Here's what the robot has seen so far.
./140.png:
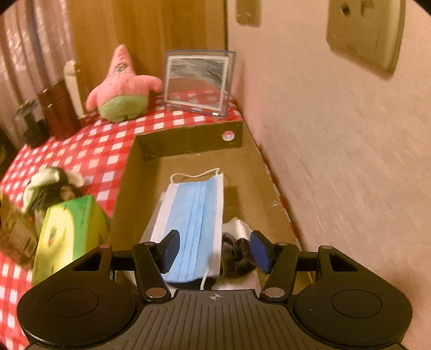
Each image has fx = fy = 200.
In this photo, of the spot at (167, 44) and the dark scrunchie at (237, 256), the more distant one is the spot at (167, 44).
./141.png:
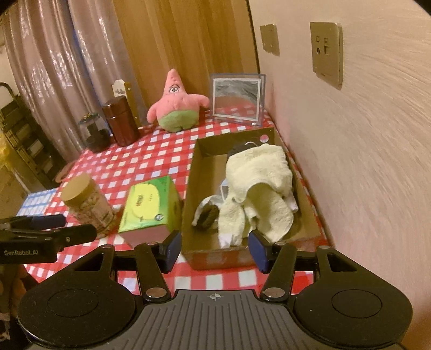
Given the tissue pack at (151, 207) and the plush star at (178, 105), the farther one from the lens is the plush star.
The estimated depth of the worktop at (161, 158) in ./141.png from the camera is 60.8 cm.
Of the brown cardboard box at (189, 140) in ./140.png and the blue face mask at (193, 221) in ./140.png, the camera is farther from the brown cardboard box.
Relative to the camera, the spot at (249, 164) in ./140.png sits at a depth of 36.5 cm.
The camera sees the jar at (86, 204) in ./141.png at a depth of 36.7 cm.
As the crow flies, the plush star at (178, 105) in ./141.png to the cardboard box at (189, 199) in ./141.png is 41.9 cm.
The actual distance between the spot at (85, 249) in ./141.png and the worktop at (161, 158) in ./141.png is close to 35.0 cm.
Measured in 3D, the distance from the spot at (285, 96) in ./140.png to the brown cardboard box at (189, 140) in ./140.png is 20.1 cm.
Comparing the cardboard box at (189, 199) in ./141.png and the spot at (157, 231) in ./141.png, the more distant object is the cardboard box at (189, 199) in ./141.png.
